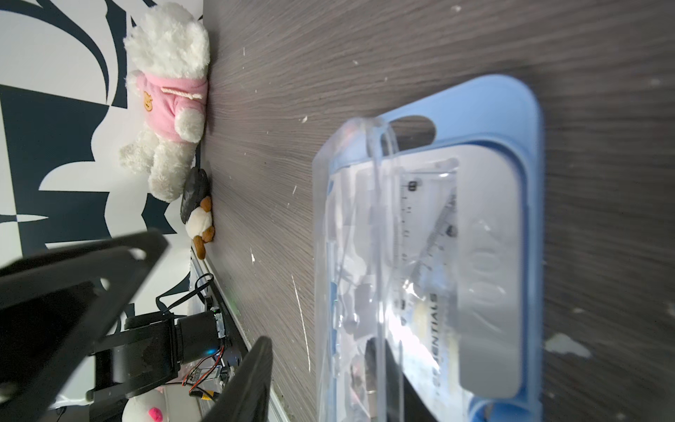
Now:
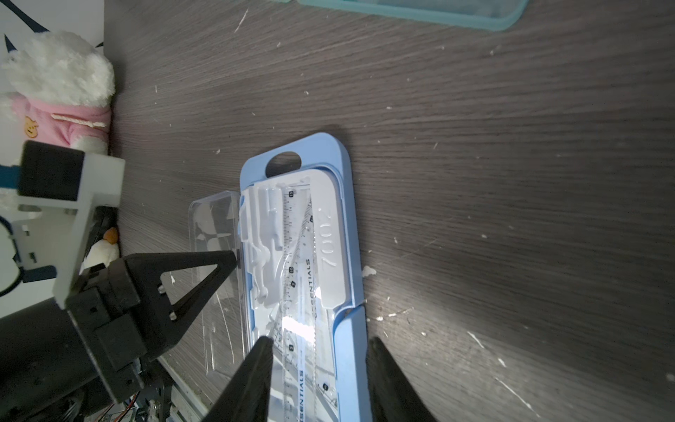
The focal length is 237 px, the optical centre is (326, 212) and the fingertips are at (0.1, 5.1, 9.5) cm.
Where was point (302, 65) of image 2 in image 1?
out of view
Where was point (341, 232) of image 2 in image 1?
[521, 269]
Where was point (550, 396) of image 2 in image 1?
out of view
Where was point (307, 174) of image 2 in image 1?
[453, 154]
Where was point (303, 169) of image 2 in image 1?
[442, 145]
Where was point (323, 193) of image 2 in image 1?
[487, 194]
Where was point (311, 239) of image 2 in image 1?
[446, 263]
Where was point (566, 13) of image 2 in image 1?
out of view
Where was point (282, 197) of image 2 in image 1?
[399, 189]
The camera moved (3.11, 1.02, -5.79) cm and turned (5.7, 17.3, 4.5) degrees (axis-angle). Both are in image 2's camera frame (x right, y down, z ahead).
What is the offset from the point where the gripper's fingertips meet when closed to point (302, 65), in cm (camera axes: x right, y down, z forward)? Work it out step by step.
Match in image 1: out of view, so can't triangulate
Estimated depth ≈ 18.3 cm
Right of the camera ≈ -1.8 cm
Down from the camera ≈ -10.6 cm
Offset = (right, down, depth) − fingertips = (-1.8, -10.6, 18.3) − (0.1, 5.1, 9.5) = (-1.9, -15.7, 8.8) cm
If I closed now, would that point be between the fingertips? no
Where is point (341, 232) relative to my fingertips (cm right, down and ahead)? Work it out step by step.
Match in image 1: (521, 269)
Lens distortion: small
With the camera's turn undone = (521, 269) rotated by (-5.7, -17.3, -4.5) degrees = (429, 272)
Disparity in x = 429 − 341 = 88 px
Pixels from centre = 429 − 326 = 103 px
Depth = (focal length × move right − pixels from centre × move ahead) / disparity = (237 × 3.11 − 103 × (-5.79)) / 88 = (737.07 − (-596.37)) / 88 = 1333.44 / 88 = 15.2 cm
Right of the camera = (x − centre x) × depth / focal length = (341 − 326) × 15.2 / 237 = 1.0 cm
Down from the camera = (y − centre y) × depth / focal length = (232 − 212) × 15.2 / 237 = 1.3 cm
Offset = (right, down, depth) − fingertips = (1.0, 1.3, 15.2) − (0.1, 5.1, 9.5) = (0.9, -3.8, 5.7) cm
If I closed now, would that point be between the fingertips? no
